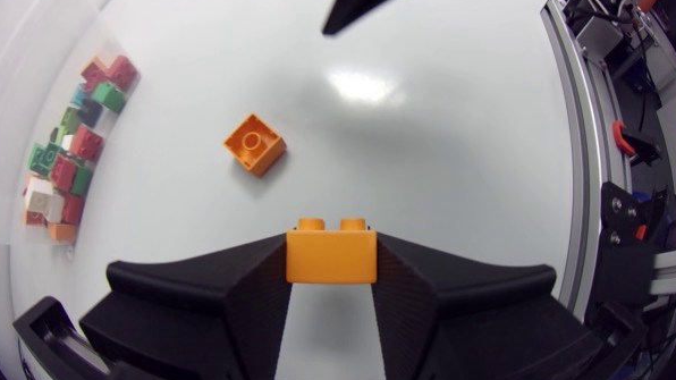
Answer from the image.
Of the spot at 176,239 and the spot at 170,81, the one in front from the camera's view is the spot at 176,239.
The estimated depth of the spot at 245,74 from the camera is 20.5 cm.
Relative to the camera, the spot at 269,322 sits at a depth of 6.5 cm.
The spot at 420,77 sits 19.7 cm from the camera.
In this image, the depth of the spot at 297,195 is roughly 18.0 cm.
